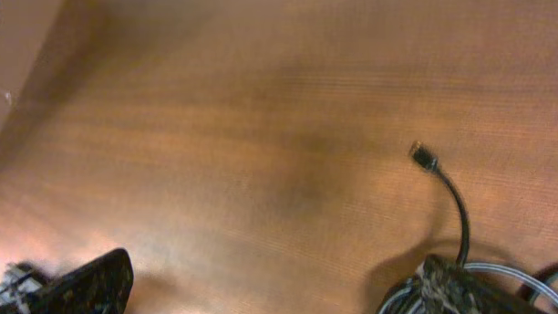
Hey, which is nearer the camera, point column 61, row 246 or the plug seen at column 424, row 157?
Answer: the plug seen at column 424, row 157
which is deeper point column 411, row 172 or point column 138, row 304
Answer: point column 138, row 304
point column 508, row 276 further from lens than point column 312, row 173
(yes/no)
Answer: no
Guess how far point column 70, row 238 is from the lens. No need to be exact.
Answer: 49 cm
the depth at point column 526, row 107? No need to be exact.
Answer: 25 cm
